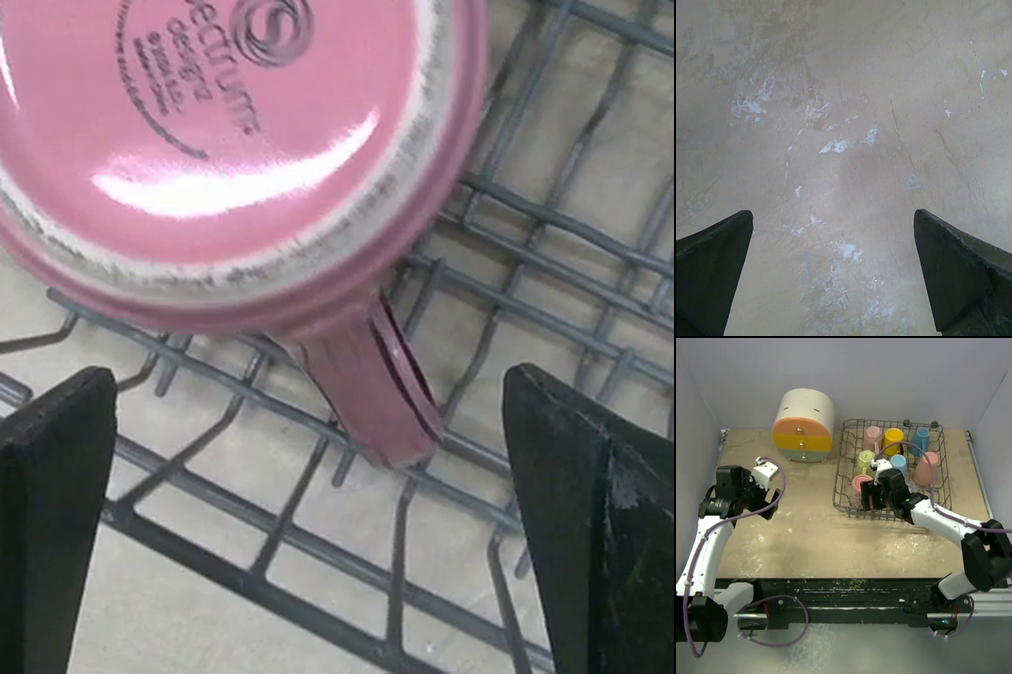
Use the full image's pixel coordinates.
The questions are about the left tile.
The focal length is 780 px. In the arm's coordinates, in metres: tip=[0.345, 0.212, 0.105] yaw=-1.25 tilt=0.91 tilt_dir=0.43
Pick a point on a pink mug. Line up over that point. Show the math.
Pink mug: pixel (211, 48)
Spot straight below the gripper: (352, 352)
Error right in the image: about -0.009 m
Error up in the image: about 0.052 m
Image right, in the arm's axes = (cos(yaw), sin(yaw)) = (cos(-1.25), sin(-1.25)) = (0.315, -0.949)
Image up, in the arm's axes = (-sin(yaw), cos(yaw)) = (0.949, 0.315)
Move = error right * image right + error up * image up = -0.009 * (0.315, -0.949) + 0.052 * (0.949, 0.315) = (0.047, 0.025) m
Target = tip + move = (0.345, 0.212) + (0.047, 0.025) = (0.392, 0.237) m
Length of the move = sqrt(0.047^2 + 0.025^2) = 0.053 m
Lined up before the move (within 0.02 m)? 0.053 >= 0.02, so no
